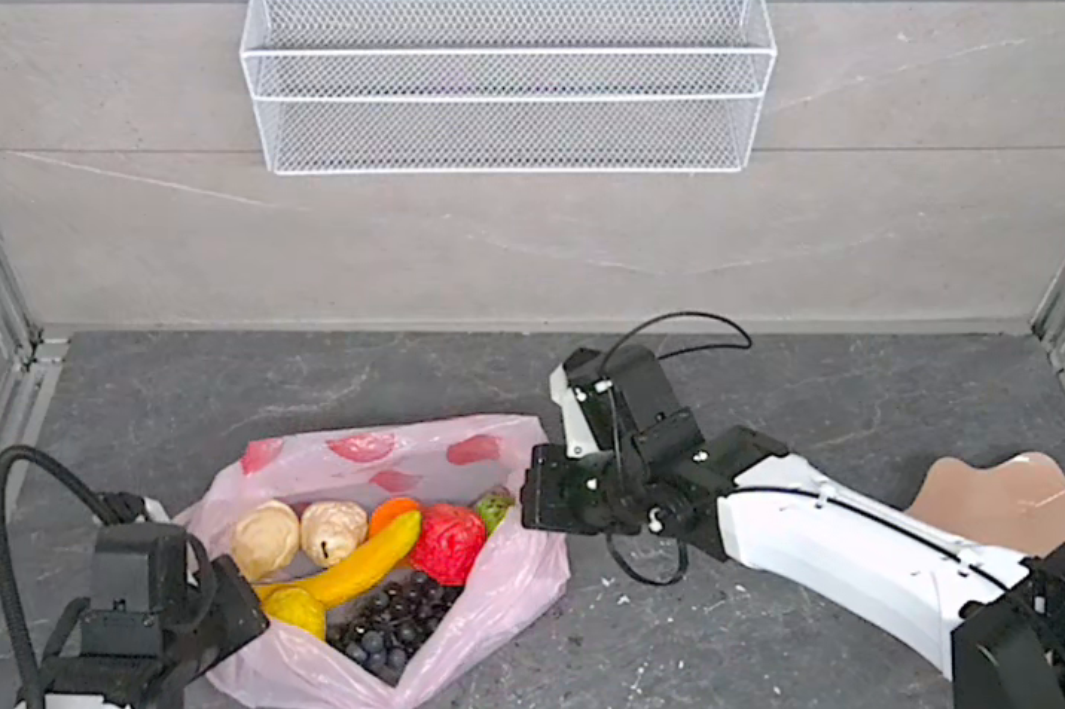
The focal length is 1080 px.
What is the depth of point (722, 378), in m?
1.199
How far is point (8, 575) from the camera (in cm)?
63.7
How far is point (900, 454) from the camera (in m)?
1.131
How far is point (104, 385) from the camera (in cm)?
119.1
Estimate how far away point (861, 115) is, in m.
1.059
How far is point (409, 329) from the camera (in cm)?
123.0
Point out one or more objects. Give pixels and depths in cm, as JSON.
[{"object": "white wire mesh basket", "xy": [396, 97], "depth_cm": 95.2}]
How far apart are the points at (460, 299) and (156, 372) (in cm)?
34.8
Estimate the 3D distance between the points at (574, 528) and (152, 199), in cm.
59.8
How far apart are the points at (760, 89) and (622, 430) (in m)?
0.348
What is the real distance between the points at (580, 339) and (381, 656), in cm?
46.0
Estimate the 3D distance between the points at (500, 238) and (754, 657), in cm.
50.9
